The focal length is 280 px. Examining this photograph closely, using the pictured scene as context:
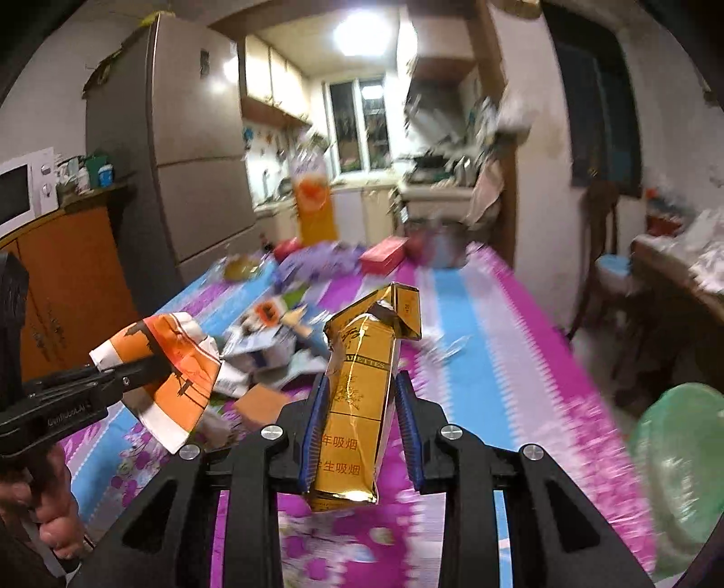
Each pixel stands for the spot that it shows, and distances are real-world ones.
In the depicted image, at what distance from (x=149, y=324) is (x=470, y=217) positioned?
5.185 ft

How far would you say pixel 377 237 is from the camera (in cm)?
308.0

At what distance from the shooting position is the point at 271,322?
353mm

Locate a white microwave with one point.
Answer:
(25,192)

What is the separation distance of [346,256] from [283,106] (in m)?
2.390

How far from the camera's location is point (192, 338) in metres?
0.163

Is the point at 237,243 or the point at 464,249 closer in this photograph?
the point at 464,249

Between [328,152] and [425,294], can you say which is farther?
[328,152]

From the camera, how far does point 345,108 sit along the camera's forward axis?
9.482 ft

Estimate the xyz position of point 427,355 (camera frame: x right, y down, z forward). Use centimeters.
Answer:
(7.9, 5.5, 32.4)

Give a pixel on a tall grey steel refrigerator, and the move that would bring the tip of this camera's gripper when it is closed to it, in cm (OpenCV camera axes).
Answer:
(181, 149), offset (-63.8, -59.9, 57.7)

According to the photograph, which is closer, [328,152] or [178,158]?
[178,158]

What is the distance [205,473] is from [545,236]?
1.645m

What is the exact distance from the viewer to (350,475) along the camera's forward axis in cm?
8.7

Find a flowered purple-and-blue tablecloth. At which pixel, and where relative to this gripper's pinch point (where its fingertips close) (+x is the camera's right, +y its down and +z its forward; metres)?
(498, 362), offset (0.159, 0.025, 0.164)

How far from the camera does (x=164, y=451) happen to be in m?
0.210

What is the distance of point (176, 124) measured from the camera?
64.7cm

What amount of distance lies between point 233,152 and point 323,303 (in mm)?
1012

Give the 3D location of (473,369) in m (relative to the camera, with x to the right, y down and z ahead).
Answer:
(0.126, 0.068, 0.291)

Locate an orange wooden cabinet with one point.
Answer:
(68,280)

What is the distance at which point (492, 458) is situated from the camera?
69 millimetres
